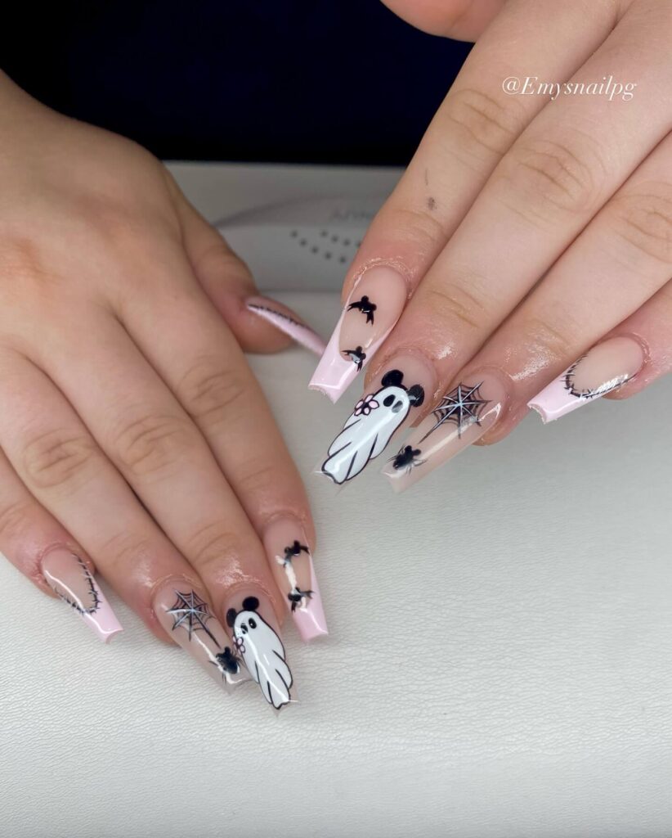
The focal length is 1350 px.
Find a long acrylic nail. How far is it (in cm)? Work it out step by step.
Pixel: (360, 328)
Edge pixels: (323, 392), (395, 270)
Size in the image = sqrt((395 - 323)^2 + (392 - 270)^2) = 142 px
Physical size: about 2.4 cm
Depth = focal length * physical size / size in the image = 1350 * 2.4 / 142 = 22.8 cm
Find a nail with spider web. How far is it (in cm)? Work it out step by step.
Pixel: (449, 428)
Edge pixels: (391, 483), (500, 378)
Size in the image = sqrt((500 - 391)^2 + (483 - 378)^2) = 151 px
Physical size: about 2.6 cm
Depth = focal length * physical size / size in the image = 1350 * 2.6 / 151 = 23.2 cm
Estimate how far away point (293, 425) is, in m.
0.26
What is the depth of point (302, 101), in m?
0.34
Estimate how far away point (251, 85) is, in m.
0.34
